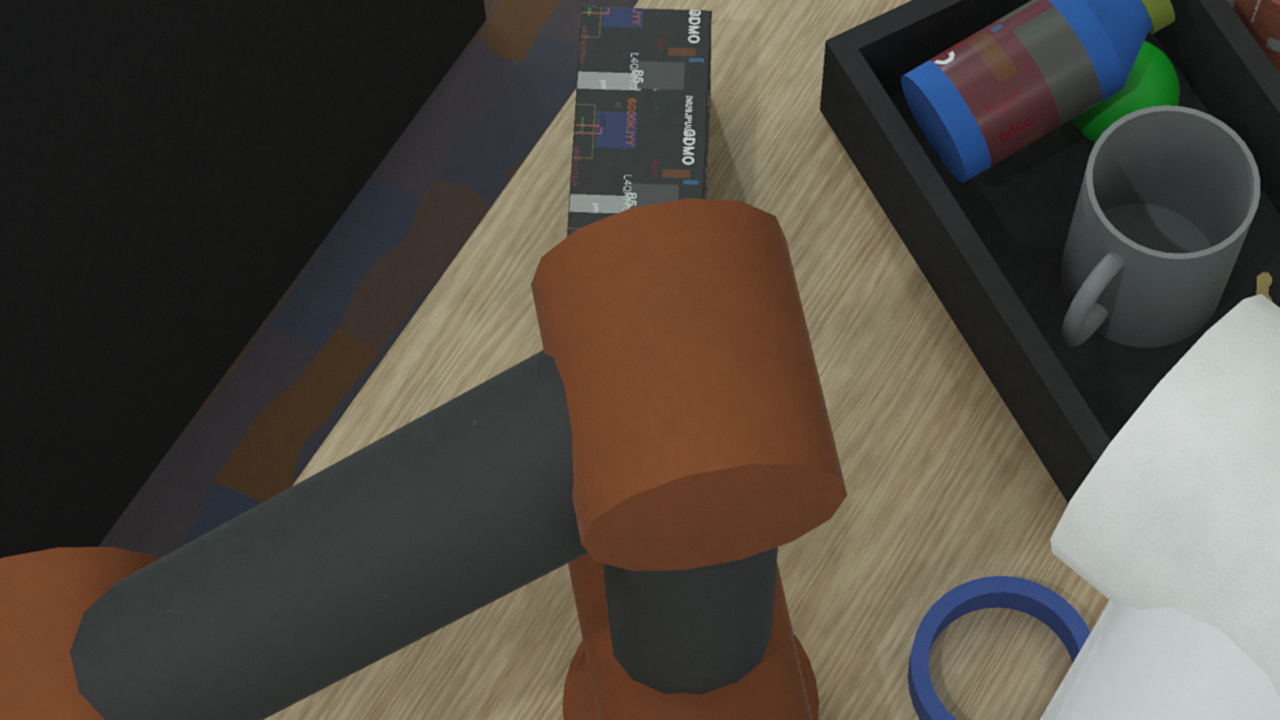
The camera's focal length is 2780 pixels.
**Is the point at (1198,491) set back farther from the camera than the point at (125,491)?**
Nope.

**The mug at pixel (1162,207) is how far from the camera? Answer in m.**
1.51

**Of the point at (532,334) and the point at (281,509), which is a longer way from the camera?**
point at (532,334)

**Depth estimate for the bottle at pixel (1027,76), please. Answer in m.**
1.42

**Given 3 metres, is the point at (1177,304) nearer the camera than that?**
Yep.

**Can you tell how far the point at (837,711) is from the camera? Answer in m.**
1.40

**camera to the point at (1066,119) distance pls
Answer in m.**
1.45

